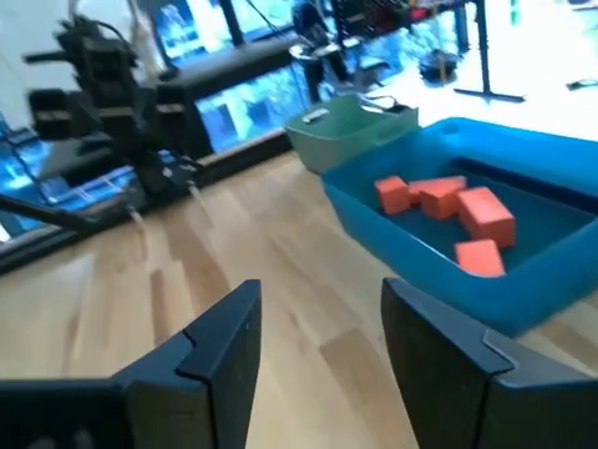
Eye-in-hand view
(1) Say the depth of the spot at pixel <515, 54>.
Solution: 370.7 cm
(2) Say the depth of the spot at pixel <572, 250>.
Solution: 25.8 cm
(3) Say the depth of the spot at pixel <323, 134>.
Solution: 68.7 cm
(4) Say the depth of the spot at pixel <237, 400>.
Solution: 7.7 cm
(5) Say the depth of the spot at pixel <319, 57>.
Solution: 233.8 cm
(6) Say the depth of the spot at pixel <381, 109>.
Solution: 64.3 cm
